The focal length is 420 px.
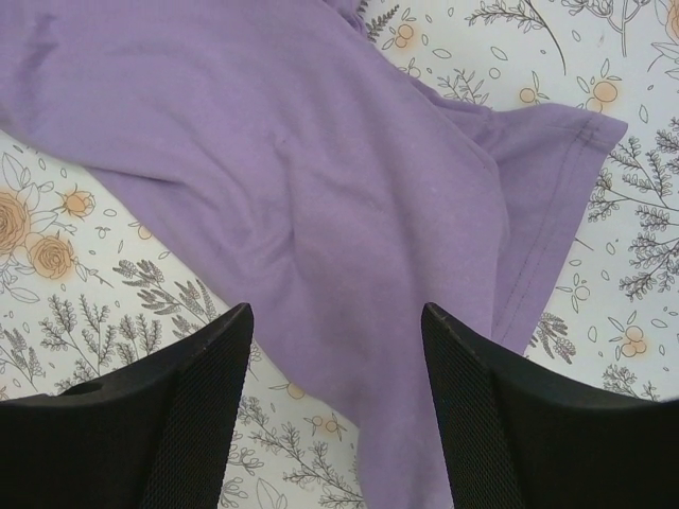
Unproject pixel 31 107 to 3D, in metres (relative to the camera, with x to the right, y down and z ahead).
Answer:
(-0.194, -0.095, 0.259)

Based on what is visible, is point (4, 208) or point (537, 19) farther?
point (4, 208)

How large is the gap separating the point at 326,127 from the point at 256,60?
0.063 metres

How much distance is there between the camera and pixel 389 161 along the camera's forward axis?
0.208m

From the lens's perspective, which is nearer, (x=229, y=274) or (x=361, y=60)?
(x=361, y=60)

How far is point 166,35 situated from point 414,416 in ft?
0.885

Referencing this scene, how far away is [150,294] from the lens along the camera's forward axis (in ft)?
0.839

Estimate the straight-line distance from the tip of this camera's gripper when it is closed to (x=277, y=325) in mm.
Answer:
104

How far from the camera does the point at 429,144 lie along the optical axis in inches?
8.27

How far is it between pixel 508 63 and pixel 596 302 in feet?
0.475

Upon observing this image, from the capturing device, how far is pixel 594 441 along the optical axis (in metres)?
0.049

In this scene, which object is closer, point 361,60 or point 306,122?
point 361,60

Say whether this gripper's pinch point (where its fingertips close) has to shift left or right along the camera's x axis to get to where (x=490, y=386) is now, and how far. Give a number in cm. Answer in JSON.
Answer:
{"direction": "right", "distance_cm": 3.1}

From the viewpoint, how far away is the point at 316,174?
22.5cm

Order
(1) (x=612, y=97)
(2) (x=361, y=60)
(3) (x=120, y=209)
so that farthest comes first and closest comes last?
1. (3) (x=120, y=209)
2. (1) (x=612, y=97)
3. (2) (x=361, y=60)

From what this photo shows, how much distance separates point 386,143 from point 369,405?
147 mm

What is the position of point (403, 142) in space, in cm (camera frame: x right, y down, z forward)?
(3.2, -5.8, 20.7)

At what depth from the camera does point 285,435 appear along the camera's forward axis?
251 mm

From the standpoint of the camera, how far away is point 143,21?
0.251m

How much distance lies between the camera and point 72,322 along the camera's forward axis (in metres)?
0.261

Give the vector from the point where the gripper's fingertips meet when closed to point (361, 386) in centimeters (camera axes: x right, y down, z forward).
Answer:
(1.4, 5.5, 9.5)

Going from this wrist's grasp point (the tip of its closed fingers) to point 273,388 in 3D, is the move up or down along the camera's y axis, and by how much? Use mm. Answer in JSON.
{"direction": "down", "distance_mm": 59}

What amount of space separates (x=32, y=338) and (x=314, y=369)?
183 millimetres

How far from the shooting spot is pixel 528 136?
0.767 feet

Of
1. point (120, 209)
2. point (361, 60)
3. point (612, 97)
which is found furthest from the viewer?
point (120, 209)

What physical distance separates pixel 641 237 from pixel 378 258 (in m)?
0.150

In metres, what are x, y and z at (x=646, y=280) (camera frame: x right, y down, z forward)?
(0.172, 0.012, 0.231)
